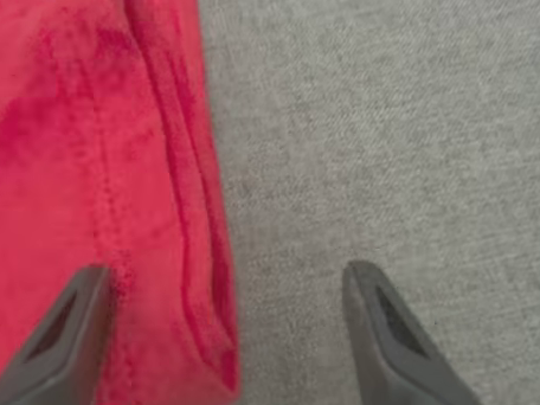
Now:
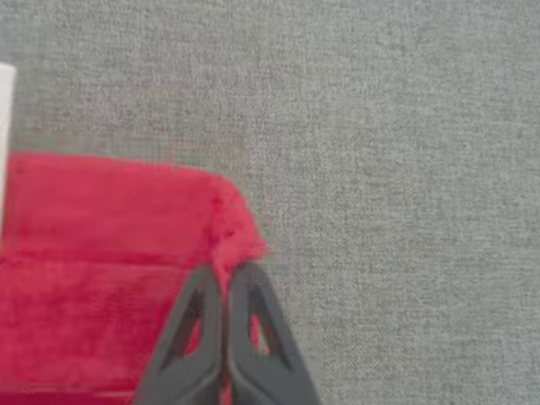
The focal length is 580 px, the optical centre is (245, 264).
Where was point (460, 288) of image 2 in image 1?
[516, 97]
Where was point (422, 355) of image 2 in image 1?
[489, 189]
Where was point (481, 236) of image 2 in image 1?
[524, 33]
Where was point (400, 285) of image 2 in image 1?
[433, 115]
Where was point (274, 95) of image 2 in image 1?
out of view
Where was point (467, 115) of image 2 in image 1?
out of view
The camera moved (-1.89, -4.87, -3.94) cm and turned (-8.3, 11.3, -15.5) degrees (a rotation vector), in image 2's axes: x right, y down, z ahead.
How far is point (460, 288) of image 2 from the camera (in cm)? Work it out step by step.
In image 1: (516, 97)
Lens distortion: small
Corrected for the turn = (516, 97) rotated by (8.3, -11.3, 15.5) degrees = (440, 82)
Disparity in y = 82 - 288 = -206 px
Pixels from centre = 82 - 264 = -182 px
Depth = (focal length × move down - pixels from centre × move ahead) / disparity = (580 × (-4.87) - (-182) × (-3.94)) / (-206) = (-2824.6 - 717.08) / (-206) = -3541.68 / (-206) = 17.2 cm
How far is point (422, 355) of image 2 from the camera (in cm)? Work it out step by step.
In image 1: (489, 189)
Lens distortion: small
Corrected for the turn = (489, 189) rotated by (8.3, -11.3, 15.5) degrees = (389, 161)
Disparity in y = 161 - 355 = -194 px
Pixels from centre = 161 - 264 = -103 px
Depth = (focal length × move down - pixels from centre × move ahead) / disparity = (580 × (-4.87) - (-103) × (-3.94)) / (-194) = (-2824.6 - 405.82) / (-194) = -3230.42 / (-194) = 16.7 cm
